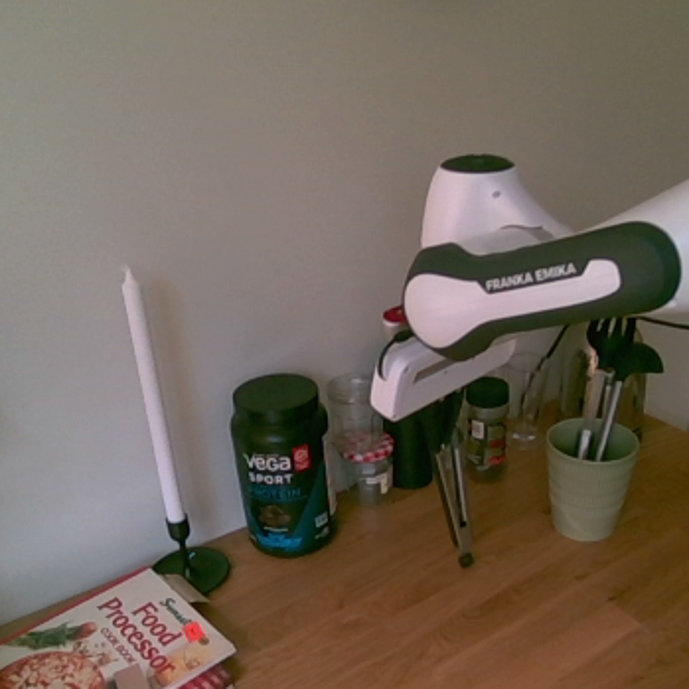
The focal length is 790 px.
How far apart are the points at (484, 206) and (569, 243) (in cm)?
17.8
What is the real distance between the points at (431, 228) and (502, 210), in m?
0.07
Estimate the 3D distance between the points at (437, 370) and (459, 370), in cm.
3.5
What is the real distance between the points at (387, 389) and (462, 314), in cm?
19.1
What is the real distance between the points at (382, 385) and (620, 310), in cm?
32.0
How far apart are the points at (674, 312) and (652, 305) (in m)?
0.02
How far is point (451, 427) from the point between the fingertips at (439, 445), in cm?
3.4
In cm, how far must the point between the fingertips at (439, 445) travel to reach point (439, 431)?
3.7
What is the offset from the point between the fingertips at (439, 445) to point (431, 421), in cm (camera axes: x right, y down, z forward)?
-1.0, -2.7, -3.2
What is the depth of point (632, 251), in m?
0.51
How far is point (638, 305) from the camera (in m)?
0.53
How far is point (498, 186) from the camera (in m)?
0.69
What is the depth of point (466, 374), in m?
0.87
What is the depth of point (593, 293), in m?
0.54
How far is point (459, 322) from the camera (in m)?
0.63
